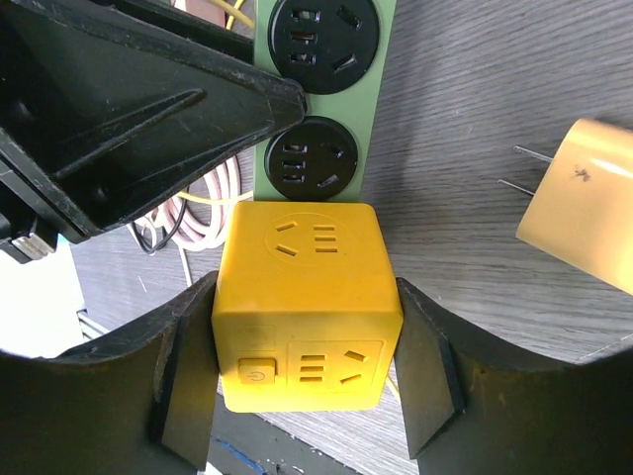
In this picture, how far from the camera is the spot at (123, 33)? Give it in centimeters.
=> 9.9 cm
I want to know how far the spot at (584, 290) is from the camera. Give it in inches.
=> 5.6 in
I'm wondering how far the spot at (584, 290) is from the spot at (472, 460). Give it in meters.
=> 0.100 m
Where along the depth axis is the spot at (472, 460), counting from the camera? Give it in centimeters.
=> 7.3 cm
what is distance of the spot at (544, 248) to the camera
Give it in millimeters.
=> 125 mm
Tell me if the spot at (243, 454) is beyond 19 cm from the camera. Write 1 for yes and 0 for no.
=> 1
